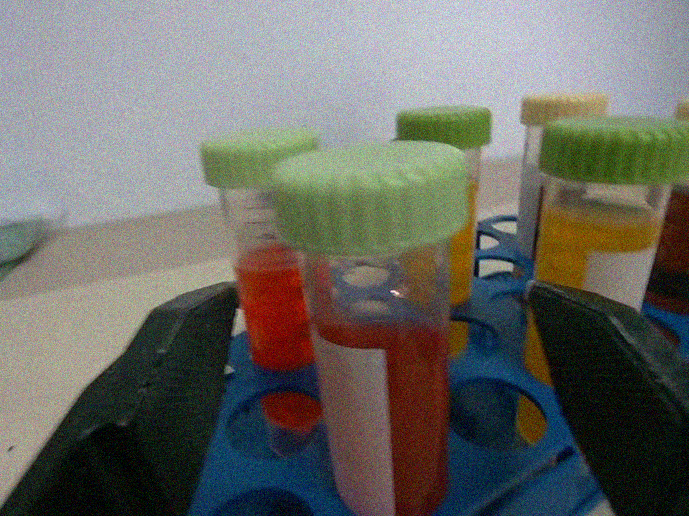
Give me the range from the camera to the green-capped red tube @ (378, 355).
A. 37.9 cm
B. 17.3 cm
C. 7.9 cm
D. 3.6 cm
C. 7.9 cm
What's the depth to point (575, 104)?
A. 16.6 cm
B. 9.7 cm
A. 16.6 cm
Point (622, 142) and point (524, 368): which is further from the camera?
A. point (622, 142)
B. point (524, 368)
B. point (524, 368)
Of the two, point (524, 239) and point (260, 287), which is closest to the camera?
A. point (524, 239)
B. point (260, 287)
B. point (260, 287)
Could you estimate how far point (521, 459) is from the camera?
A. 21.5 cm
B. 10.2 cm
B. 10.2 cm
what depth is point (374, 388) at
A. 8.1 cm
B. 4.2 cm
A. 8.1 cm
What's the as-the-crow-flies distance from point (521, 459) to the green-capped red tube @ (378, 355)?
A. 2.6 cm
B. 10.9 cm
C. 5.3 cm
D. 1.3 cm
C. 5.3 cm
